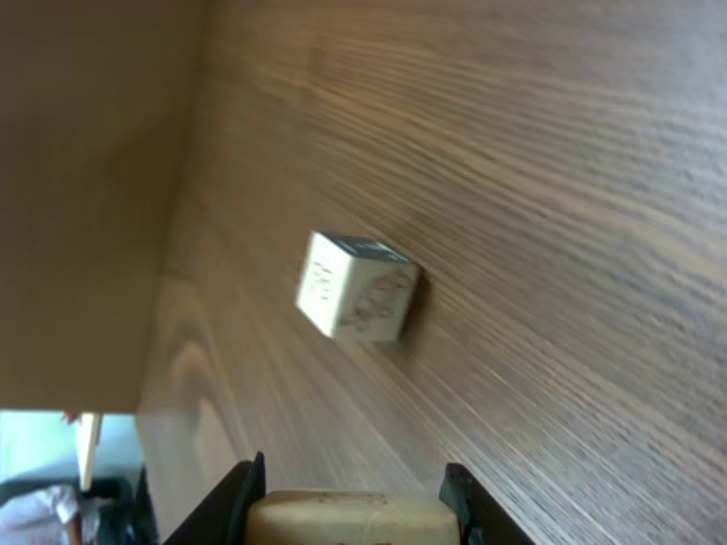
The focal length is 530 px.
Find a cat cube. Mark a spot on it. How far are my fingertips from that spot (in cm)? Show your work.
Where the fingertips would meet: at (352, 488), depth ≈ 9.5 cm
Cat cube: at (361, 277), depth ≈ 17.6 cm
Forward = object depth − fingertip depth = 17.6 − 9.5 = 8.1 cm
Right of the fingertips ≈ 0.3 cm
Down from the fingertips ≈ -4.0 cm
Straight-line distance = √(forward² + right² + down²) = √(8.1² + 0.3² + (-4.0)²) = 9.0 cm
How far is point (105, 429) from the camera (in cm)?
194.4
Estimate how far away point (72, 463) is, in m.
2.145
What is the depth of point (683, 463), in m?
0.110
